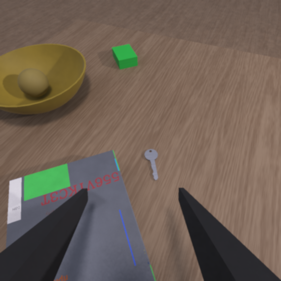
Along the hand's up/down axis, how far is the block from the gripper's pointing line, in cm? Up 18.2 cm
Is the bowl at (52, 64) located at the right of the gripper, in this picture? True or false? False
What's the lateral misalignment of the block relative to the jaws, in cm? Left 2.8 cm
Tell me the sideways offset of the book relative to the end effector. (Unit: cm) Left 3.6 cm
Please estimate how far the key lies ahead of the gripper tips along its pointing axis. (Unit: cm) Around 11.3 cm
